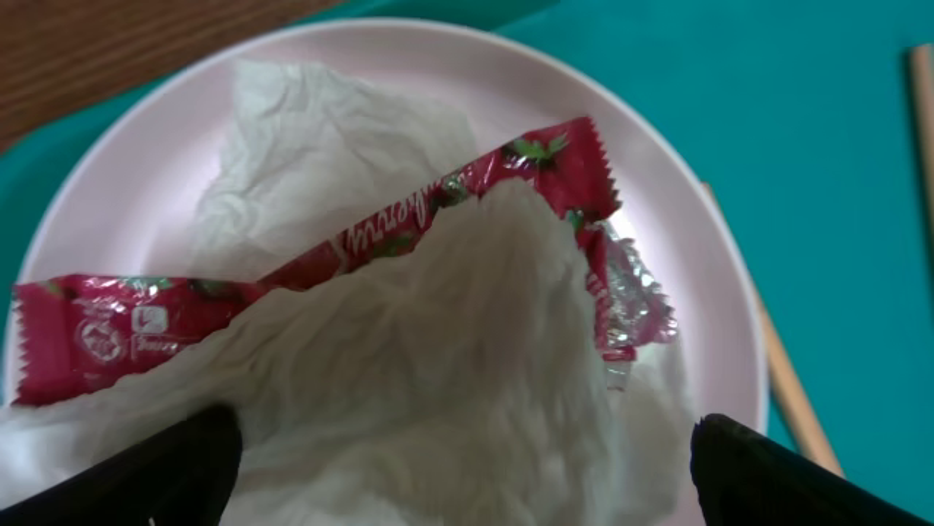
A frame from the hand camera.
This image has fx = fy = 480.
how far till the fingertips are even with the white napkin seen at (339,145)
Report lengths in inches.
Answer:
Close to 1.9 inches.
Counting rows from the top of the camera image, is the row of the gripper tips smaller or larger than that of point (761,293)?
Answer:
The row number is larger for the gripper tips.
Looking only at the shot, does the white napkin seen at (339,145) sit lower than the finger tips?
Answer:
No.
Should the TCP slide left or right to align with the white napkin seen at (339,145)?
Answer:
Left, that's it.
